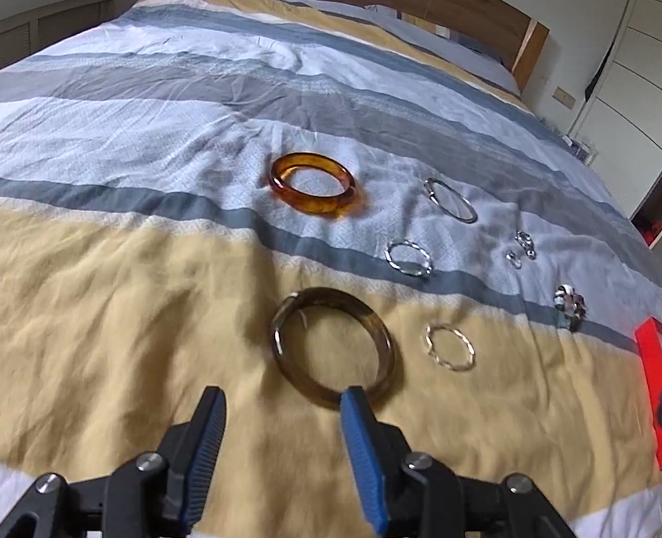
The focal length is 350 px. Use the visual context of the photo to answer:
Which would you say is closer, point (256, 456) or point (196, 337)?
point (256, 456)

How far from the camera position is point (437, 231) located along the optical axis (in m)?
0.311

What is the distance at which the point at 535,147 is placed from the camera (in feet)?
2.430

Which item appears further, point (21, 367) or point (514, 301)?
point (514, 301)

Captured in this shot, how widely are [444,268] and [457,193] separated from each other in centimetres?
15.4

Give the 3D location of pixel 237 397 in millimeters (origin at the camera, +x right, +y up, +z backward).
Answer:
(-44, -61, -155)

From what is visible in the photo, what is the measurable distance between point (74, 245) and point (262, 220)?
133mm

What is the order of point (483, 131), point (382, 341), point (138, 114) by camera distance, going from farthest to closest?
1. point (483, 131)
2. point (138, 114)
3. point (382, 341)

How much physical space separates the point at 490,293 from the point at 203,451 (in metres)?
0.264

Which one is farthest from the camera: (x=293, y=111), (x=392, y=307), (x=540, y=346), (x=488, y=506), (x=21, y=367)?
(x=293, y=111)

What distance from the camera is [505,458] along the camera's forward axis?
168 mm

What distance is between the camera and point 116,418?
127mm

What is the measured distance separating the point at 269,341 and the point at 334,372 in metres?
0.040

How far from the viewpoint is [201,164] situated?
0.888ft

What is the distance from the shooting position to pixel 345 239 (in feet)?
0.873

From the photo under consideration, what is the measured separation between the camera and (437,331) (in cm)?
23.1

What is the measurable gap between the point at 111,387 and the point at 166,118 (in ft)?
0.949

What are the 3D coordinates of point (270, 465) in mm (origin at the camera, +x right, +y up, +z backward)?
(-25, -88, -139)

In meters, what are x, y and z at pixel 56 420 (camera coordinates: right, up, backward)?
(-0.128, -0.069, -0.115)

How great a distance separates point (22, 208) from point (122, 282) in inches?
5.03

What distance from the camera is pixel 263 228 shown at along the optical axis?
0.242 metres

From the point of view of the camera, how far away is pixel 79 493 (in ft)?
0.173

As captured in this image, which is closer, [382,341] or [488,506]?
[488,506]
